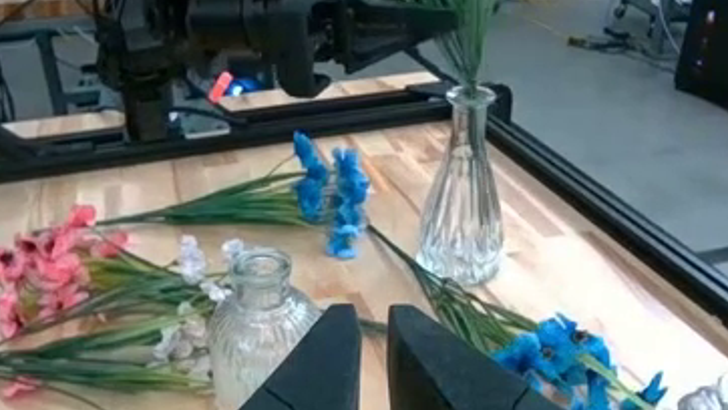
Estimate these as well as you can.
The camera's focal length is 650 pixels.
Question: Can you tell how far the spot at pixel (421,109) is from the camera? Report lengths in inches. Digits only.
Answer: 26.5

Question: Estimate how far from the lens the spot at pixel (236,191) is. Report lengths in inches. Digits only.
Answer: 21.0

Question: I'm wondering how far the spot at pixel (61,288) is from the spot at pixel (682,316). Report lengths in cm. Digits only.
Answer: 41.2

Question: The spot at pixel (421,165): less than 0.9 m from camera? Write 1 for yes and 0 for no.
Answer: 1

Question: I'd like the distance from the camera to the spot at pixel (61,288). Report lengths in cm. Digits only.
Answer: 39.3

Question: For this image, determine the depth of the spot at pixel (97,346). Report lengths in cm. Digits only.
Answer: 37.7

